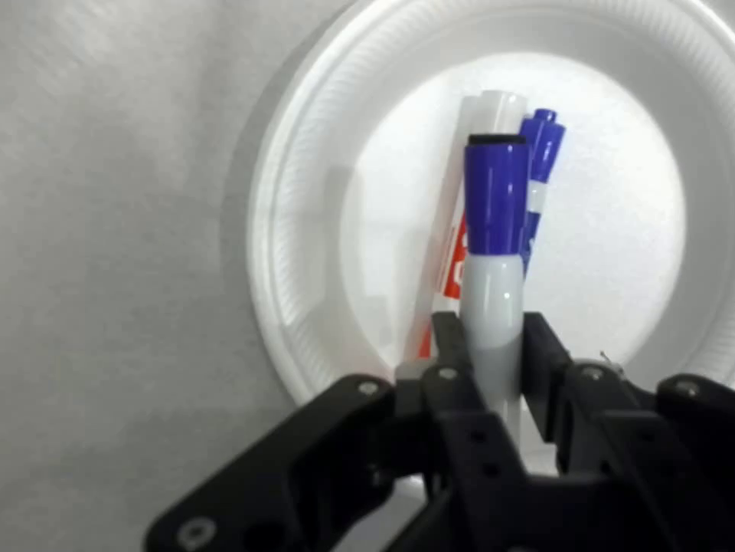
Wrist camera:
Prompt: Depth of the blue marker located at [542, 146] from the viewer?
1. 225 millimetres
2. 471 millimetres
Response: 1. 225 millimetres

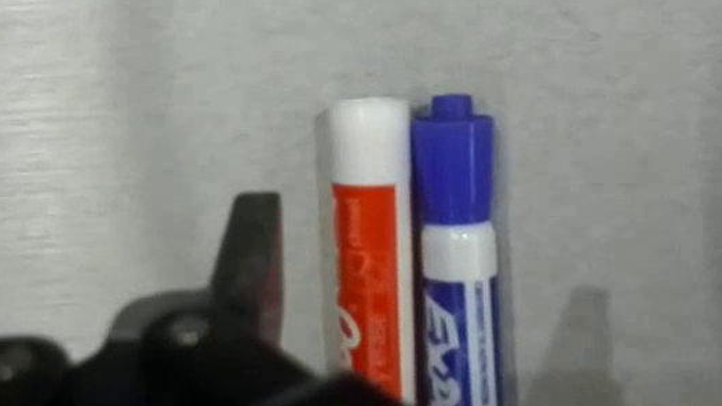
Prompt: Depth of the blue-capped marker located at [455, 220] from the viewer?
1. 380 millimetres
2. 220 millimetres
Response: 2. 220 millimetres

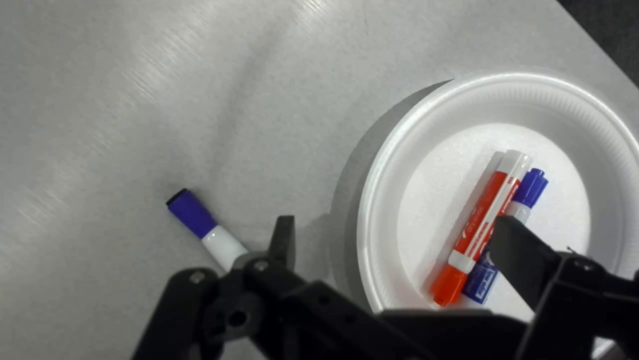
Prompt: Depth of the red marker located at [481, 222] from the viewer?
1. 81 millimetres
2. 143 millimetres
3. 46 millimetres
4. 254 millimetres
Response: 4. 254 millimetres

